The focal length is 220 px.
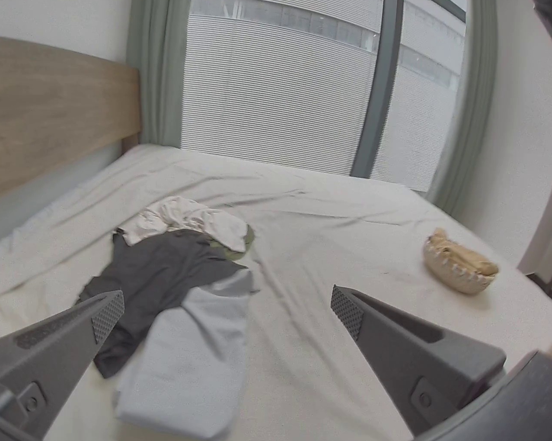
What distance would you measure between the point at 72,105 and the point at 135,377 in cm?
83.5

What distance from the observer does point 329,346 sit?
40.8 centimetres

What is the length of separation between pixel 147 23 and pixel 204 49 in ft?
1.288

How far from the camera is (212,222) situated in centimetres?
58.8

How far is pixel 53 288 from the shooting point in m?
0.288

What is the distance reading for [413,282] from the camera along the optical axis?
0.626 m

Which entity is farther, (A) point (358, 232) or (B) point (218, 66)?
(B) point (218, 66)

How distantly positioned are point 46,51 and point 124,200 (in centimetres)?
55.0

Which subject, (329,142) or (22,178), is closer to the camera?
(22,178)

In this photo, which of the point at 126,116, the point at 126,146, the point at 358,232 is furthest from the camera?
the point at 126,146

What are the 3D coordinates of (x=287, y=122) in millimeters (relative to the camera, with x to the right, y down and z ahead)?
(99, -658, 1446)

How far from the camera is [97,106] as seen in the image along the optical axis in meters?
0.642

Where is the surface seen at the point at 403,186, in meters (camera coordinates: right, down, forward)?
(0.983, -0.225, 1.648)

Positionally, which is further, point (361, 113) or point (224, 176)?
point (361, 113)

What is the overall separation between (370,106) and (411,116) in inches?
13.60

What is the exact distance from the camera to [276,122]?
1426 millimetres

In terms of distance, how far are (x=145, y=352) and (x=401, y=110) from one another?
191.0 centimetres

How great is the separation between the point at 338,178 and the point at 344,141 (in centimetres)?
38.6

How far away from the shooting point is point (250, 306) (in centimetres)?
44.8

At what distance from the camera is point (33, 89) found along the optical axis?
0.993ft

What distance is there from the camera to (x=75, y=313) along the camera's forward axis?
56 millimetres

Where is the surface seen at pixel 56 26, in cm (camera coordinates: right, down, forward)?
(-69.9, -63.1, 32.2)

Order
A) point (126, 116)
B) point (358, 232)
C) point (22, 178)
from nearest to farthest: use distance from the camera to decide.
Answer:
point (22, 178), point (358, 232), point (126, 116)
